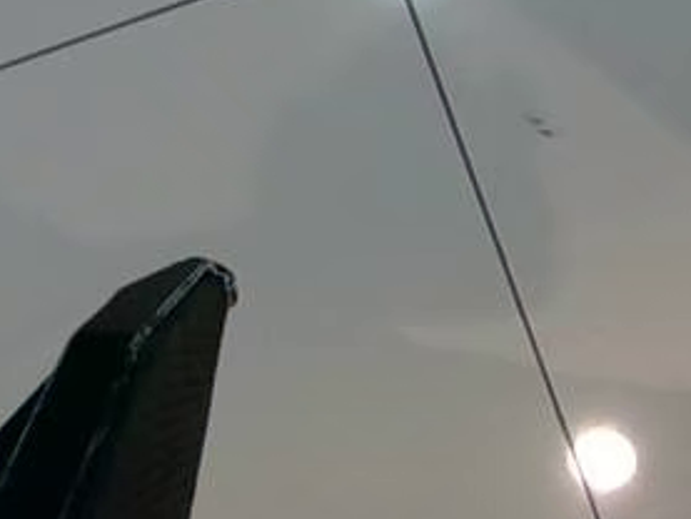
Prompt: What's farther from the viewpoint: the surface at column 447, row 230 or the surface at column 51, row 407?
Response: The surface at column 447, row 230.

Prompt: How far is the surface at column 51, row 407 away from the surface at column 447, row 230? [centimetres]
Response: Roughly 61.5 centimeters.

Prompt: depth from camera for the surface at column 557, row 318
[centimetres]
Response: Roughly 70.9 centimeters.

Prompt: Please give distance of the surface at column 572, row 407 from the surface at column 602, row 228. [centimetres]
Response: Roughly 14.9 centimeters.

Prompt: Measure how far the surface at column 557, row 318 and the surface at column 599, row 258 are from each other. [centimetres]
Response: Roughly 5.8 centimeters.

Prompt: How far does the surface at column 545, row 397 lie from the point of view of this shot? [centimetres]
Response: Roughly 74.0 centimeters.

